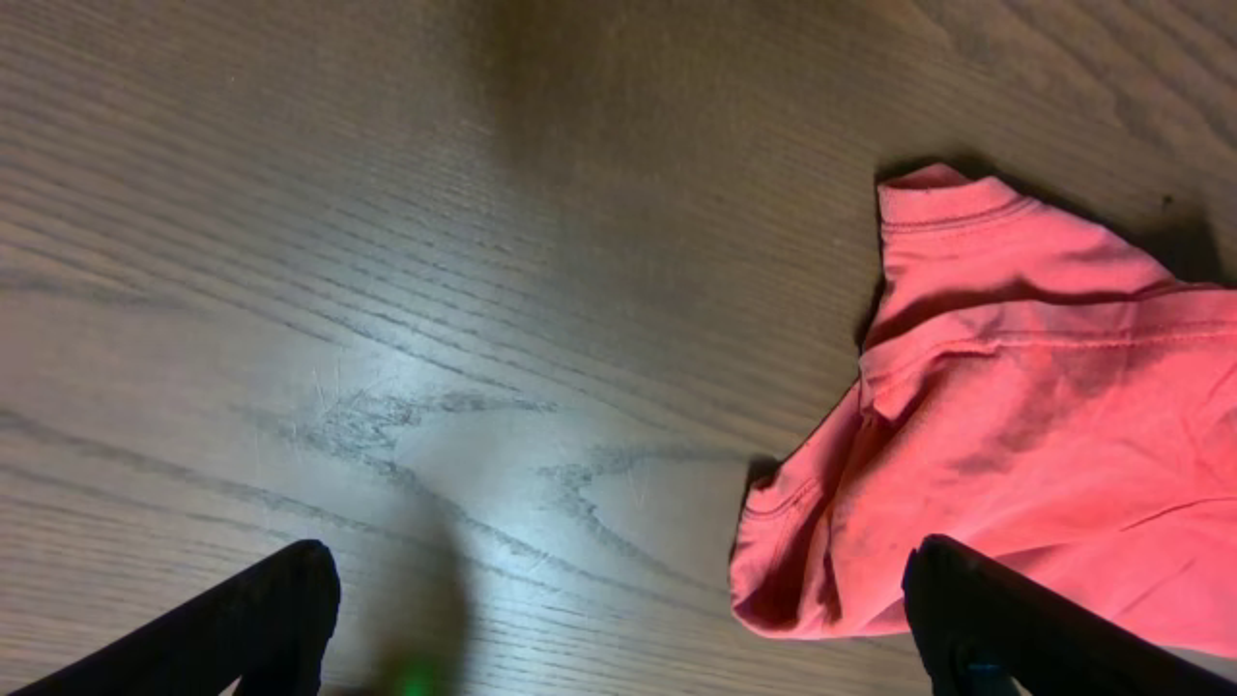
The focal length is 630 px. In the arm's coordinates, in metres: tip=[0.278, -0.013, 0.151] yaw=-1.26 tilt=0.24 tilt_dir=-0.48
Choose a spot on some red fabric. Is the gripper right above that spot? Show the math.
Red fabric: at (1029, 434)
Going straight down, the gripper lands at: (550, 317)
Gap right in the picture ~ 0.182 m
Gap up in the picture ~ -0.041 m
Picture right, in the arm's axes = (cos(yaw), sin(yaw)) = (cos(-1.26), sin(-1.26)) = (0.306, -0.952)
Picture up, in the arm's axes = (-sin(yaw), cos(yaw)) = (0.952, 0.306)
Move = gap right * picture right + gap up * picture up = 0.182 * (0.306, -0.952) + (-0.041) * (0.952, 0.306) = (0.017, -0.186) m
Target = tip + move = (0.278, -0.013) + (0.017, -0.186) = (0.295, -0.199) m
Length of the move = sqrt(0.017**2 + (-0.186)**2) = 0.187 m
Lined up (within 0.02 m)? 0.187 >= 0.02, so no
